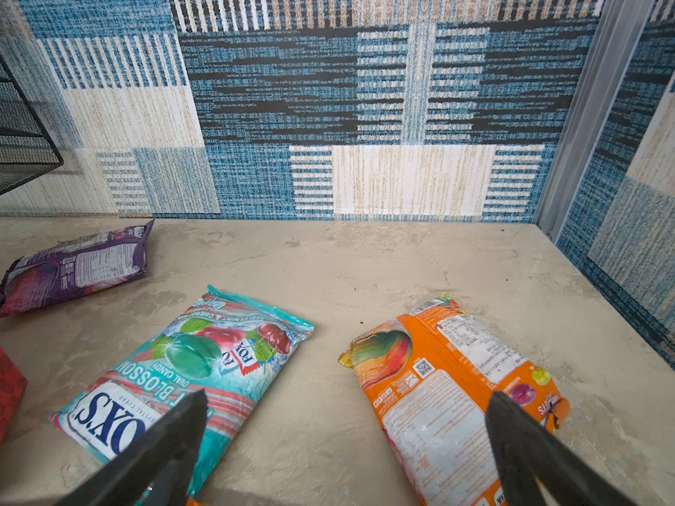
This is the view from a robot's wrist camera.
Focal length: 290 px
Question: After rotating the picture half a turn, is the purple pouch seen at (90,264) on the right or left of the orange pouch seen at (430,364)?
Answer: Right.

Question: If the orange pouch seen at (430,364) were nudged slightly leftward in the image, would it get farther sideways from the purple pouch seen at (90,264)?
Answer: No.

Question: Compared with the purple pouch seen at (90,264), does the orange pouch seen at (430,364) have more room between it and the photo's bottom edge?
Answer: No.

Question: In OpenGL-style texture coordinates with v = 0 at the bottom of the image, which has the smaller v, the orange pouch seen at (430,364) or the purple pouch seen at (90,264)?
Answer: The orange pouch.

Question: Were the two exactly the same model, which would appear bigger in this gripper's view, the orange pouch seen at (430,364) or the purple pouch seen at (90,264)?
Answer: The orange pouch.

